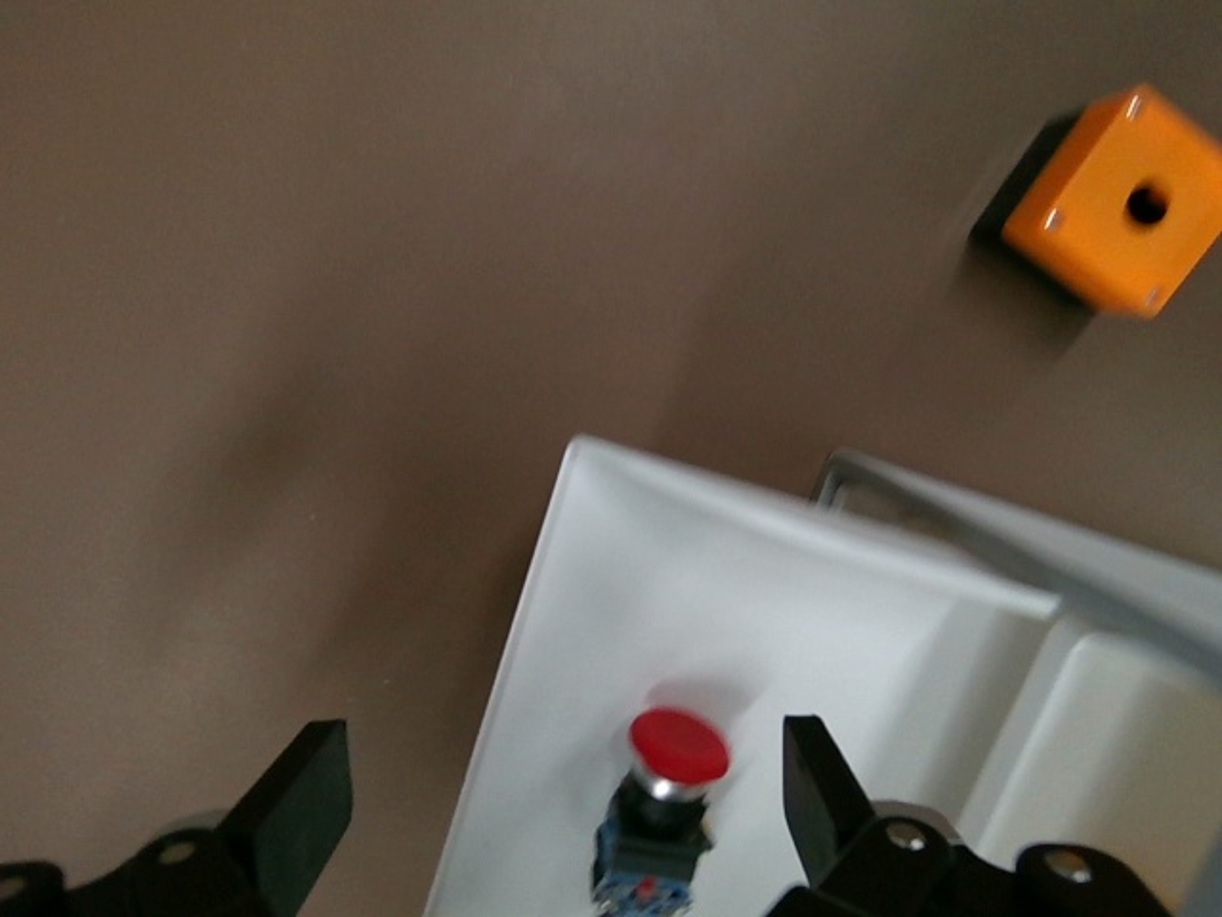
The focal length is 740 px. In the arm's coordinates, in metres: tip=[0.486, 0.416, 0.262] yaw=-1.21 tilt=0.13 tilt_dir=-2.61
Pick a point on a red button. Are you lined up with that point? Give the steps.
Red button: at (669, 784)
Going straight down, the gripper lands at: (576, 554)
Offset right in the image ~ 0.032 m
Offset up in the image ~ -0.083 m
Image right, in the arm's axes = (cos(yaw), sin(yaw)) = (cos(-1.21), sin(-1.21)) = (0.353, -0.936)
Image up, in the arm's axes = (-sin(yaw), cos(yaw)) = (0.936, 0.353)
Move = offset right * image right + offset up * image up = 0.032 * (0.353, -0.936) + (-0.083) * (0.936, 0.353) = (-0.066, -0.059) m
New position = tip + move = (0.486, 0.416) + (-0.066, -0.059) = (0.420, 0.357) m
Distance to move = sqrt((-0.066)**2 + (-0.059)**2) = 0.089 m
Lined up (within 0.02 m)? 0.089 >= 0.02, so no
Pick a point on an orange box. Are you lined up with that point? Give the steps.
Orange box: at (1117, 201)
Going straight down, the gripper lands at: (576, 554)
Offset right in the image ~ 0.255 m
Offset up in the image ~ 0.129 m
Image right, in the arm's axes = (cos(yaw), sin(yaw)) = (cos(-1.21), sin(-1.21)) = (0.353, -0.936)
Image up, in the arm's axes = (-sin(yaw), cos(yaw)) = (0.936, 0.353)
Move = offset right * image right + offset up * image up = 0.255 * (0.353, -0.936) + 0.129 * (0.936, 0.353) = (0.211, -0.193) m
New position = tip + move = (0.486, 0.416) + (0.211, -0.193) = (0.697, 0.223) m
Distance to move = sqrt(0.211**2 + (-0.193)**2) = 0.286 m
Lined up (within 0.02 m)? 0.286 >= 0.02, so no
